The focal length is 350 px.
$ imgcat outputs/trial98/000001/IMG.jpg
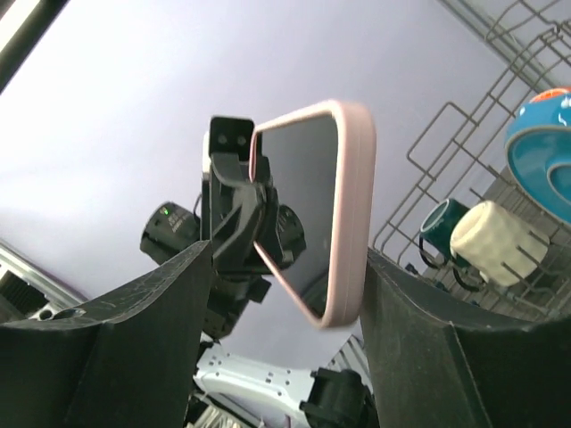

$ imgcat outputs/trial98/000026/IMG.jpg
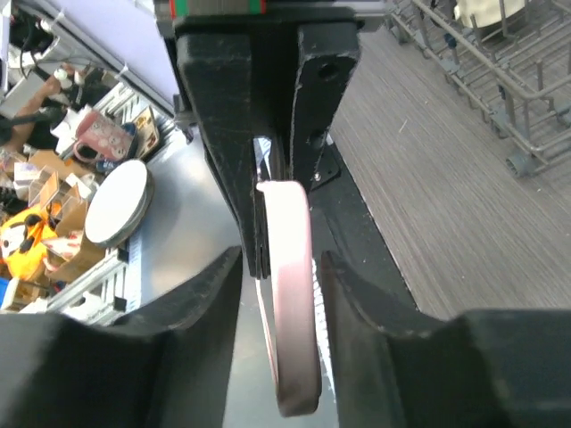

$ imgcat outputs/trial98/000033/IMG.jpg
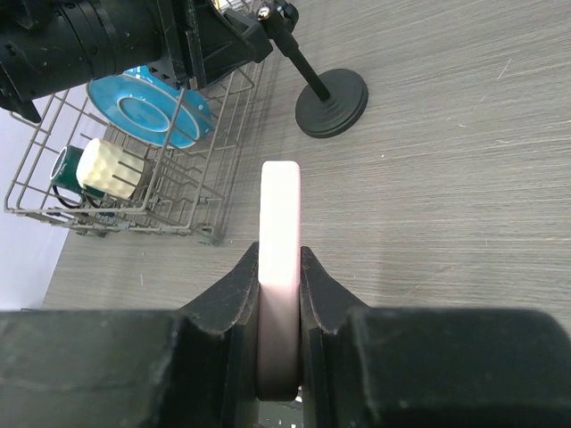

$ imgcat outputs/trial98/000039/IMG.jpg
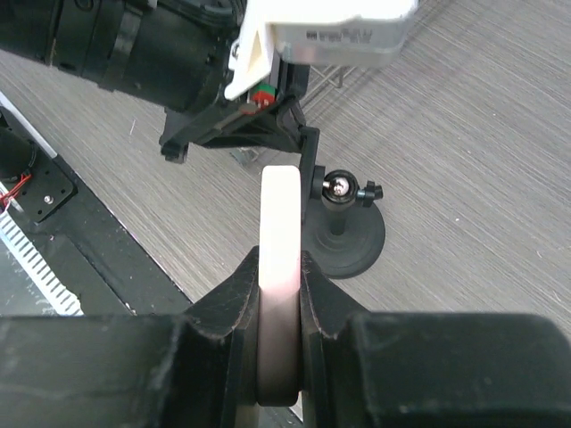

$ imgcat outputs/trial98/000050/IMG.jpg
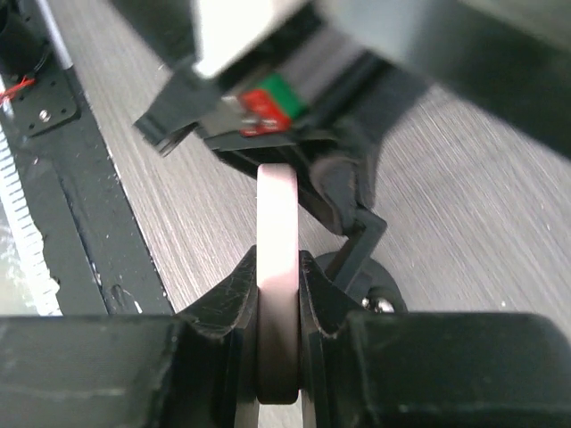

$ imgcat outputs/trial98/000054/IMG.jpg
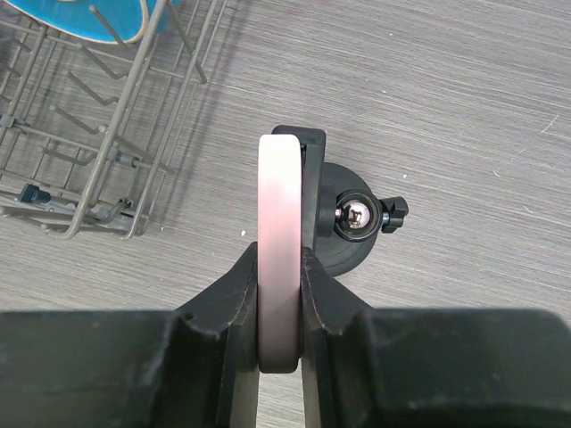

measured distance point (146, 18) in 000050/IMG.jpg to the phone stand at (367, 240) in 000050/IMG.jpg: 0.122 m.
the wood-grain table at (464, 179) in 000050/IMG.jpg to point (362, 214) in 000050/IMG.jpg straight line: 0.247 m.
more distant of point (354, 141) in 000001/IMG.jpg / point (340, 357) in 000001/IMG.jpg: Point (340, 357) in 000001/IMG.jpg.
